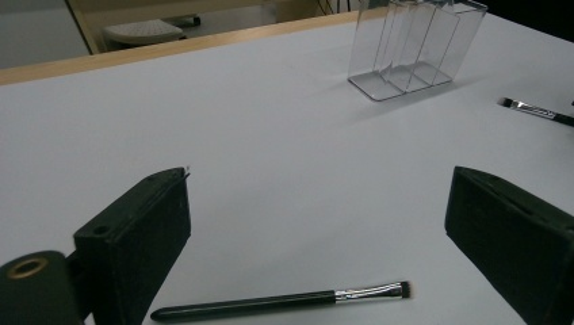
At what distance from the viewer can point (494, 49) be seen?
1.432ft

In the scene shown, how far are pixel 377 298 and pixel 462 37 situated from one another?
288 millimetres

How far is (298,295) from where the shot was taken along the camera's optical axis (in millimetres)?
170

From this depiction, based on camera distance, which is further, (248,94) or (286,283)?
(248,94)

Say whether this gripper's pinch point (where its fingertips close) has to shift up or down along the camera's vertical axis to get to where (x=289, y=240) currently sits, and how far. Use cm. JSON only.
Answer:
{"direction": "down", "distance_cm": 4.6}

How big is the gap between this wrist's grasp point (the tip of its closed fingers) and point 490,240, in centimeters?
5.8

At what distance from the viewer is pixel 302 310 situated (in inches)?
6.55

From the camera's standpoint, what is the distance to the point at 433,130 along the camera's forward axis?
0.951 ft

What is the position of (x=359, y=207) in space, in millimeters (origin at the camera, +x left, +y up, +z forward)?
(-55, -35, 219)

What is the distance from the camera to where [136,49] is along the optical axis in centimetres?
44.2

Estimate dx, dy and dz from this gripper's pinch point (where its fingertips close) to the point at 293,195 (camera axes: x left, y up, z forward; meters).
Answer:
(0.005, -0.019, 0.114)

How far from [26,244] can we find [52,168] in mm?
72

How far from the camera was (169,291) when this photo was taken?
6.74 inches

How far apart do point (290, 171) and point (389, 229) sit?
0.088 meters

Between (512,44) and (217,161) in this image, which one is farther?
(512,44)

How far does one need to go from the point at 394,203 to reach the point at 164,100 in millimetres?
251

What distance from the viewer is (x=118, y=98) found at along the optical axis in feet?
1.026

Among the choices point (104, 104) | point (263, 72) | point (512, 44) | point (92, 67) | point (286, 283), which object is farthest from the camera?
point (512, 44)

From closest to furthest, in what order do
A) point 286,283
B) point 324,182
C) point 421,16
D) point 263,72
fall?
point 286,283, point 324,182, point 421,16, point 263,72

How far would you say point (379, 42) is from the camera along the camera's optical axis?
0.942ft

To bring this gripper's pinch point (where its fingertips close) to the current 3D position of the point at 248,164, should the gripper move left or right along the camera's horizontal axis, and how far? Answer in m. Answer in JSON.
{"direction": "left", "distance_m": 0.043}

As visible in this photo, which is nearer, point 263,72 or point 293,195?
point 293,195

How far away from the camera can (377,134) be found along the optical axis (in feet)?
0.927

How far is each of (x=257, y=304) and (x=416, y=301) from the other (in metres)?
0.093

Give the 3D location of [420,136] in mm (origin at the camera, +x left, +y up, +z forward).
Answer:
(-130, 25, 282)

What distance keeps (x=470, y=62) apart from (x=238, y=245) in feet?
1.318

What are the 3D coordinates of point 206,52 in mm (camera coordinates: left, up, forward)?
(109, 150, 399)
